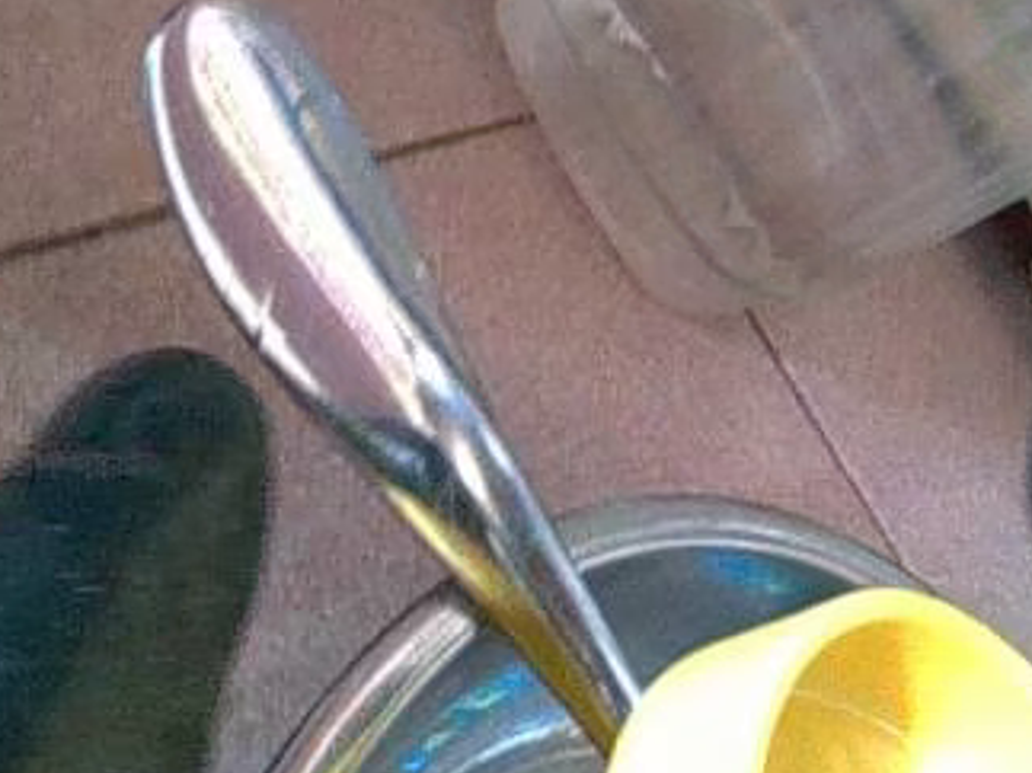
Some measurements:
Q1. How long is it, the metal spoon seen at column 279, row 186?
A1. It's about 5.9 cm long.

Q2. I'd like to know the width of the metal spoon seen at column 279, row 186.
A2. 1.3 cm

